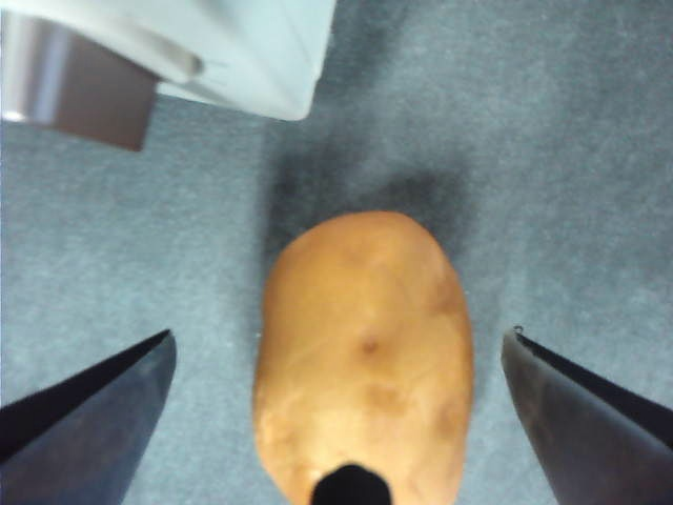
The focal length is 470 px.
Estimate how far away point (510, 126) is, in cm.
15.4
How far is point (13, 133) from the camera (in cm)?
16.7
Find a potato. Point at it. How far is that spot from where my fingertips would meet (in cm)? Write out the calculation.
Where the fingertips would meet: pixel (344, 342), depth ≈ 13.4 cm
Potato: pixel (363, 359), depth ≈ 10.3 cm
Forward = object depth - fingertip depth = 10.3 - 13.4 = -3.1 cm
Right of the fingertips ≈ 0.4 cm
Down from the fingertips ≈ -0.2 cm
Distance = sqrt(forward^2 + right^2 + down^2) = sqrt((-3.1)^2 + 0.4^2 + (-0.2)^2) = 3.1 cm
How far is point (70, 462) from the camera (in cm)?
8.5
